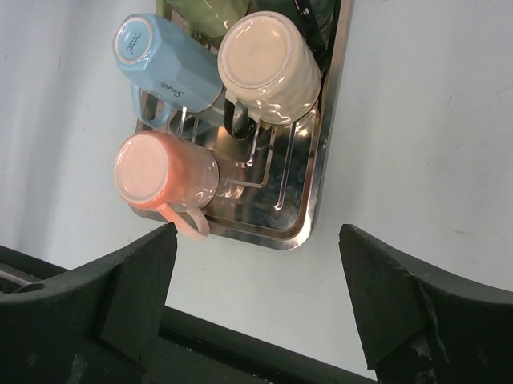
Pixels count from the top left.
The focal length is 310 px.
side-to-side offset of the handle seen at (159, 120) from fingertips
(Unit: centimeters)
13cm left to line up with the handle seen at (159, 120).
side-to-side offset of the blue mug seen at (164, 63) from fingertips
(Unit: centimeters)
9cm left to line up with the blue mug seen at (164, 63).
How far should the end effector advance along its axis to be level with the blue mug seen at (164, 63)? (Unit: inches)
Estimated 8in.
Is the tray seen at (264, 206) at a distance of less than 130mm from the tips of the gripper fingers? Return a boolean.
False
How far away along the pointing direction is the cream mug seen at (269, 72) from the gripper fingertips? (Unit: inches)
Still 7in.
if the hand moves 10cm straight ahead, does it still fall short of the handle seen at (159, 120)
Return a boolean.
True
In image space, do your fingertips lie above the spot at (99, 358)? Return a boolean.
True.
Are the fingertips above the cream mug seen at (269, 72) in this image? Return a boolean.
False.
